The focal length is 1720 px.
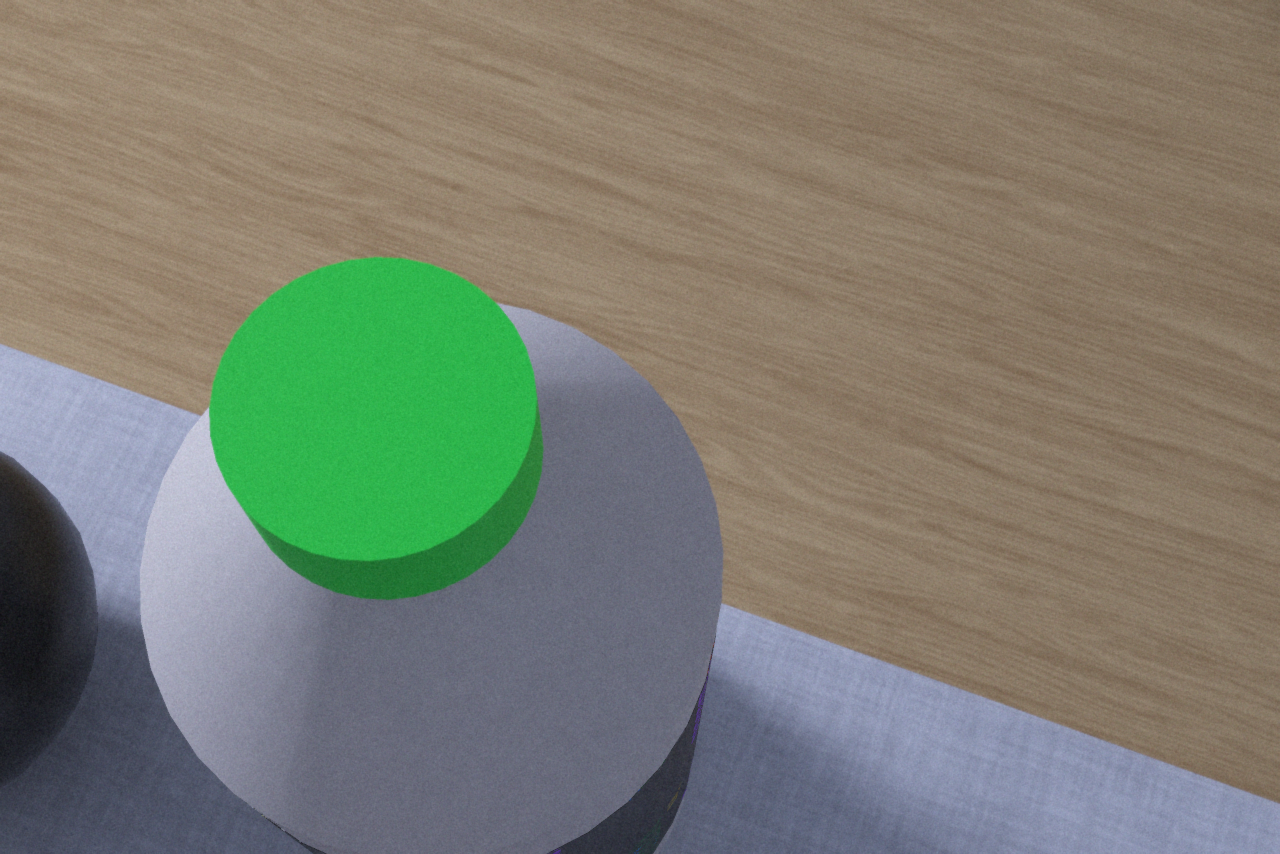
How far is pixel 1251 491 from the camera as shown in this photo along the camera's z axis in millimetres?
1201

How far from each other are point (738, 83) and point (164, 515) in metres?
1.158

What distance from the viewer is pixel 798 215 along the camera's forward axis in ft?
4.191

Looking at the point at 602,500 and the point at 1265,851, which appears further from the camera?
the point at 1265,851

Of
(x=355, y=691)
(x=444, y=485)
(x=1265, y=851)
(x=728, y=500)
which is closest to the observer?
(x=444, y=485)

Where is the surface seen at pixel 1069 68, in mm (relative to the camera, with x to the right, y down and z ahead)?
(331, -277, 1325)

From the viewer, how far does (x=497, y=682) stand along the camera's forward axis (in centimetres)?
17.9

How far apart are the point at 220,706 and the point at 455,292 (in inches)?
2.33

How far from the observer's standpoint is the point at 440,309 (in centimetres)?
16.1

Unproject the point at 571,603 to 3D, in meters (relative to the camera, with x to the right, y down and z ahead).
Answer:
(-0.007, 0.019, 0.181)

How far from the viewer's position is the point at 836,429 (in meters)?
1.216

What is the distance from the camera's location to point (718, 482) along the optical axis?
47.30 inches

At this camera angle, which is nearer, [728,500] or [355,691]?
[355,691]

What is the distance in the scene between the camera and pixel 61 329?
1.241 metres

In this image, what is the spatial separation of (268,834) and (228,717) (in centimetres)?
12.5

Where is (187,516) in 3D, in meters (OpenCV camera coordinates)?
(-0.051, 0.010, 0.193)

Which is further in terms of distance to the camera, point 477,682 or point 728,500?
point 728,500

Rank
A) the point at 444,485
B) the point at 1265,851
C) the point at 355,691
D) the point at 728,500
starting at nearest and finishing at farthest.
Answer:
the point at 444,485
the point at 355,691
the point at 1265,851
the point at 728,500

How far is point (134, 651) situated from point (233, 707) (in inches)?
5.49

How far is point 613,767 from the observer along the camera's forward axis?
0.193 meters

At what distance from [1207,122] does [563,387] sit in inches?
48.12

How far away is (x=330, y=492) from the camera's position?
0.154 m
